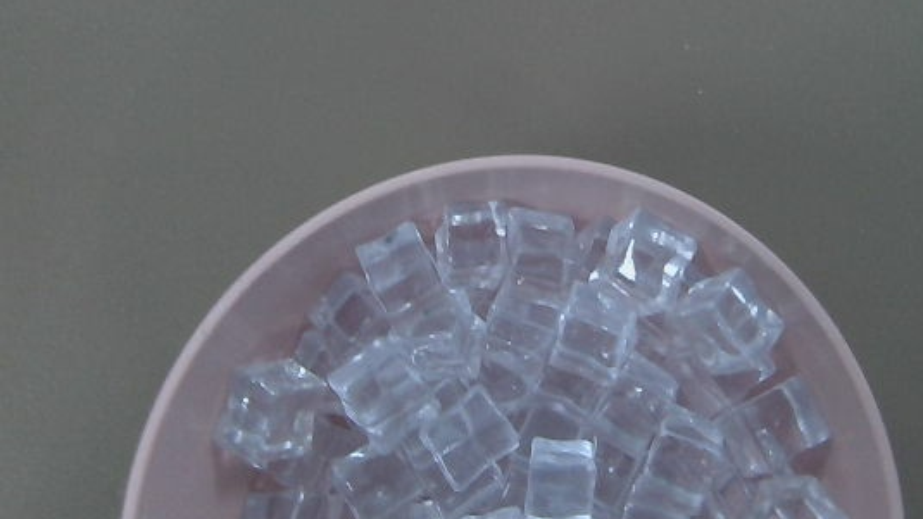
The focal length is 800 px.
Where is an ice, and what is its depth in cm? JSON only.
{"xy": [266, 423], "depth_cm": 23.2}
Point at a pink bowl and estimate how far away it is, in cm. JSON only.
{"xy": [182, 507], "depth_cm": 21.7}
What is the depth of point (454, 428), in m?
0.243
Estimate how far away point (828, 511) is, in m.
0.227
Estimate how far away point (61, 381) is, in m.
0.294
